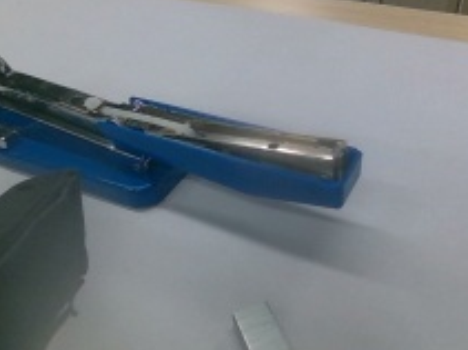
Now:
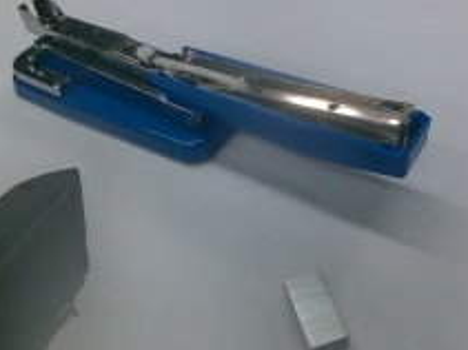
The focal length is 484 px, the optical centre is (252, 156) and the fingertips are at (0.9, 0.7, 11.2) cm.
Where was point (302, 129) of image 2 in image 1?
[246, 168]
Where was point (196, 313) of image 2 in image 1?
out of view
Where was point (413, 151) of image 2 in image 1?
[348, 182]
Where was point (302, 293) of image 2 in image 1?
[251, 323]
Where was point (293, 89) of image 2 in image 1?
[236, 132]
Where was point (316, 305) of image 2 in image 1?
[264, 334]
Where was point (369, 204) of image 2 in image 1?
[311, 238]
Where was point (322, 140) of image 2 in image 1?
[264, 177]
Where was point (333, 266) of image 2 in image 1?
[279, 297]
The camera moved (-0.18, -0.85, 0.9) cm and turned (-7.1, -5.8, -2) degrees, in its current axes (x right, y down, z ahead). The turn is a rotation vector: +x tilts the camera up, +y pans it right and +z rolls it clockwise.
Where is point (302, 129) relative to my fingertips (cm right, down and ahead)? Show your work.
Same point in image 1: (246, 168)
Lens distortion: small
With the camera's turn undone = (246, 168) rotated by (7.1, 5.8, 2) degrees = (296, 108)
Disparity in y = 108 - 129 = -21 px
Pixels from centre = 108 - 156 = -48 px
Depth = (focal length * move down - pixels from centre * move ahead) / disparity = (484 * (-0.85) - (-48) * 0.9) / (-21) = (-411.4 - (-43.2)) / (-21) = -368.2 / (-21) = 17.5 cm
Right of the camera = (x - centre x) * depth / focal length = (302 - 252) * 17.5 / 484 = 1.8 cm
Down from the camera = (y - centre y) * depth / focal length = (129 - 156) * 17.5 / 484 = -1.0 cm
From the fingertips = (right, down, depth) - fingertips = (1.8, -1.0, 17.5) - (0.9, 0.7, 11.2) = (0.9, -1.7, 6.3) cm
Is that point where the fingertips would close? no
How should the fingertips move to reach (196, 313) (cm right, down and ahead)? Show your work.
Same point in image 1: out of view, so can't triangulate
Depth by eye ~ 15.9 cm
Right of the camera = (x - centre x) * depth / focal length = (196 - 252) * 15.9 / 484 = -1.8 cm
Down from the camera = (y - centre y) * depth / focal length = (313 - 156) * 15.9 / 484 = 5.2 cm
From the fingertips = (right, down, depth) - fingertips = (-1.8, 5.2, 15.9) - (0.9, 0.7, 11.2) = (-2.7, 4.5, 4.7) cm
Is that point where the fingertips would close? no
